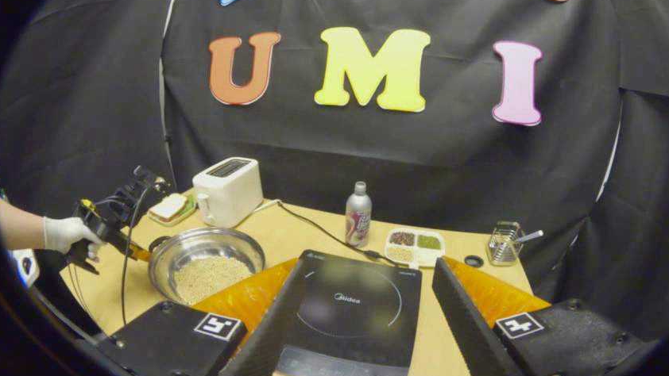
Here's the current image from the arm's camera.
<question>Can you tell how far the point at (268, 109) is from the camera? I need it in m.</question>
<answer>around 0.851 m</answer>
<question>Can you tell how far the point at (510, 192) is from the camera? I need it in m.</question>
<answer>around 0.709 m</answer>
<question>Can you tell how far the point at (189, 291) is from the camera? I need it in m.</question>
<answer>around 0.443 m</answer>
<question>Can you tell how far the point at (566, 272) is from the camera? I need it in m.</question>
<answer>around 0.652 m</answer>
<question>Can you tell how far the point at (500, 115) is from the camera? I need it in m.</question>
<answer>around 0.625 m</answer>
<question>Can you tell how far the point at (208, 143) is from the camera? I need it in m.</question>
<answer>around 0.977 m</answer>
